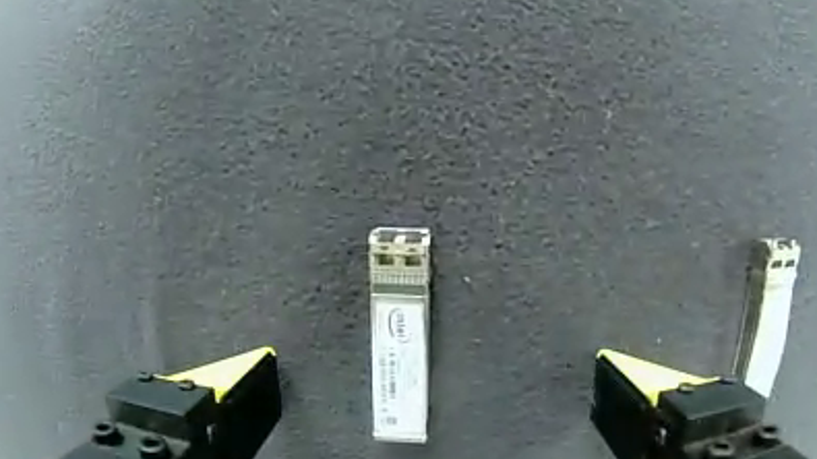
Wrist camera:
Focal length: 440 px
1. What distance separates the optical module from the camera in centimeters? Round it. Tell me briefly.
Approximately 10 centimetres.
